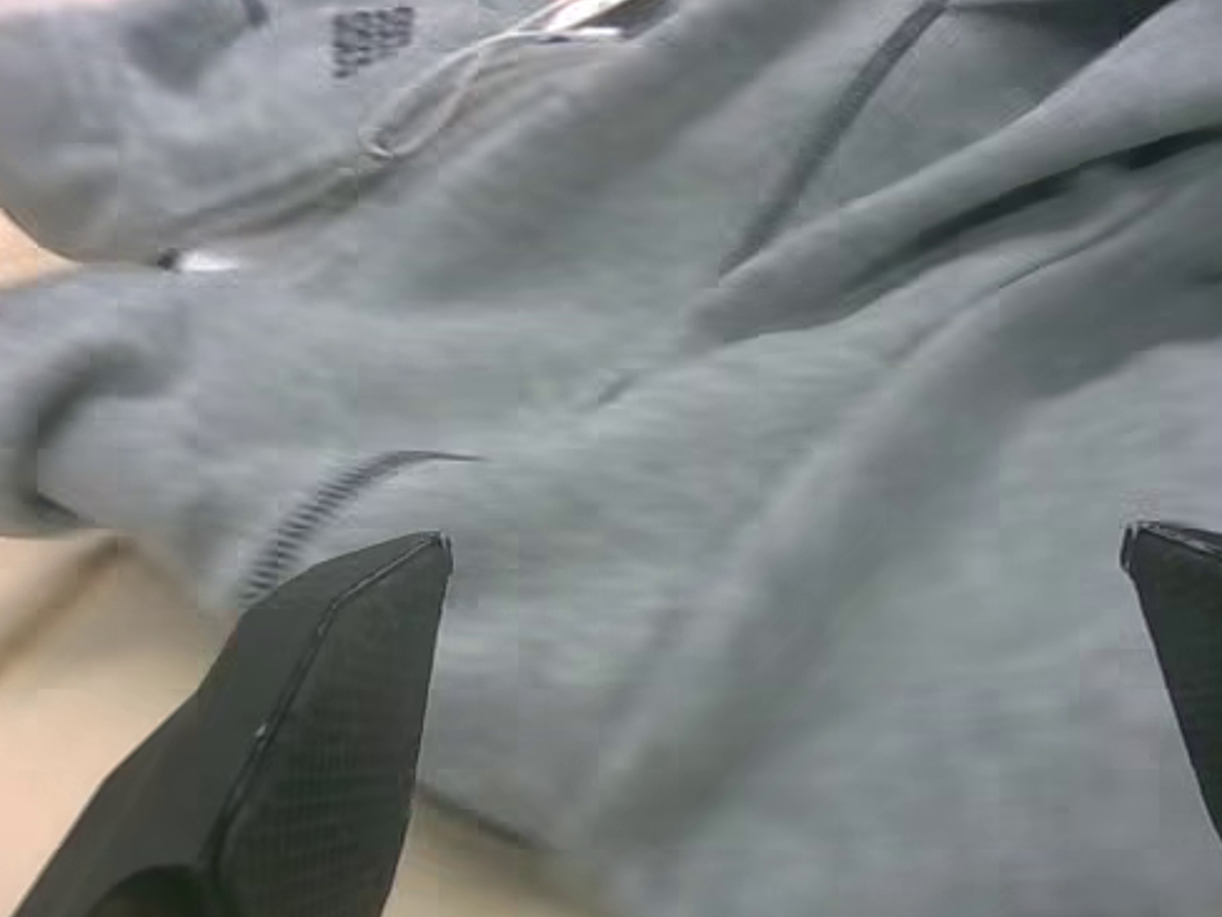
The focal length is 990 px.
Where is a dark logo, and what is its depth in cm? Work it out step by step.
Location: (369, 36)
Opposite edges: (334, 46), (411, 39)
Span in the image = sqrt((411 - 334)**2 + (46 - 39)**2) = 77 px
True span ~ 2.5 cm
Distance from the camera = focal length * true span / span in the image = 990 * 2.5 / 77 = 32.1 cm
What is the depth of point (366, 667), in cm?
7.9
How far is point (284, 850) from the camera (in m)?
0.064
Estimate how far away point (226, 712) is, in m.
0.066
